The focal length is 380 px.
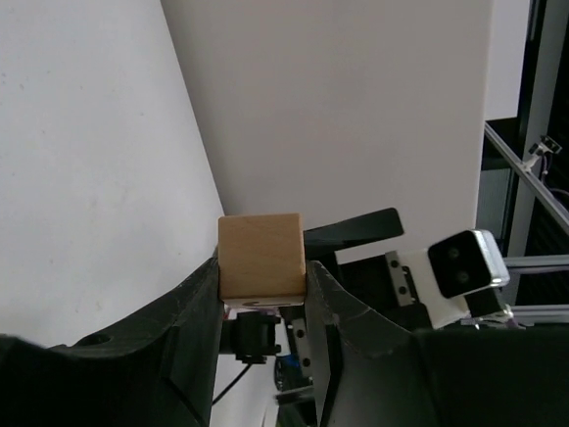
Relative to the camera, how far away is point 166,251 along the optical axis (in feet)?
1.98

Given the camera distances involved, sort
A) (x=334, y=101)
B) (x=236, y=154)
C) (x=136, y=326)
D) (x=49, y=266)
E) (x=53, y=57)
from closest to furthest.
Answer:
(x=136, y=326)
(x=49, y=266)
(x=53, y=57)
(x=334, y=101)
(x=236, y=154)

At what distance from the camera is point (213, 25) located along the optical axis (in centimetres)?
69.9

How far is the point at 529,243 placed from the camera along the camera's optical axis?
12.556 ft

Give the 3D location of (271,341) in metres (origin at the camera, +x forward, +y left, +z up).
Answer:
(0.624, 0.021, -0.211)

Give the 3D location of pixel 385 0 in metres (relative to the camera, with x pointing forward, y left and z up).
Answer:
(0.652, -0.169, 0.358)

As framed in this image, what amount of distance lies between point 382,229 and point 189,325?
20.2cm

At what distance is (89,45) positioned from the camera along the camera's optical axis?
464mm

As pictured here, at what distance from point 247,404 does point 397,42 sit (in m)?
0.85

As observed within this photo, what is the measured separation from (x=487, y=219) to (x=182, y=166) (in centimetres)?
399.8

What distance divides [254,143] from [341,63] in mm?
232

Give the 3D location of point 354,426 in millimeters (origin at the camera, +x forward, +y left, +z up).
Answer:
(66, -12, -37)

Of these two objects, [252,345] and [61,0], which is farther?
[252,345]

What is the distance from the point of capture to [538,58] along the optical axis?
3.30 metres

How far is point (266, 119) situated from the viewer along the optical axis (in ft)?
2.55

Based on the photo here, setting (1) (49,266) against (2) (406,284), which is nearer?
(2) (406,284)

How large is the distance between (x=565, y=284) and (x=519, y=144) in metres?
1.34

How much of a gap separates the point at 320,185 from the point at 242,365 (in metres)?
0.46

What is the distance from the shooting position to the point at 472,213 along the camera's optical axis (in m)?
0.84

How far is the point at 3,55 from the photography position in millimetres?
346

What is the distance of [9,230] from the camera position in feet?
1.09

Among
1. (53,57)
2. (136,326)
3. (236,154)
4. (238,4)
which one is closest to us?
(136,326)

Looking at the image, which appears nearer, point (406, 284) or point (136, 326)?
point (136, 326)
